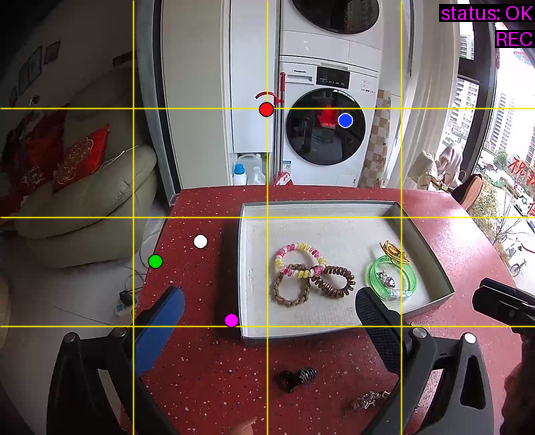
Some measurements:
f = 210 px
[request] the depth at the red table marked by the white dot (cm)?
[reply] 31.6
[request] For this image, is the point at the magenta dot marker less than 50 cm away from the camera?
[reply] yep
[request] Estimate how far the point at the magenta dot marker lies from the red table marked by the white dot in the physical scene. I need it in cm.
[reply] 14.4
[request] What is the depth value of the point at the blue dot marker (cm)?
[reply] 104.7
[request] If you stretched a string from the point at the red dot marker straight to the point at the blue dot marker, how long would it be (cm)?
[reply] 46.9
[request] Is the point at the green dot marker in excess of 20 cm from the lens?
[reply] yep
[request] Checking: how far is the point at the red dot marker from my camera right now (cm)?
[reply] 103.1
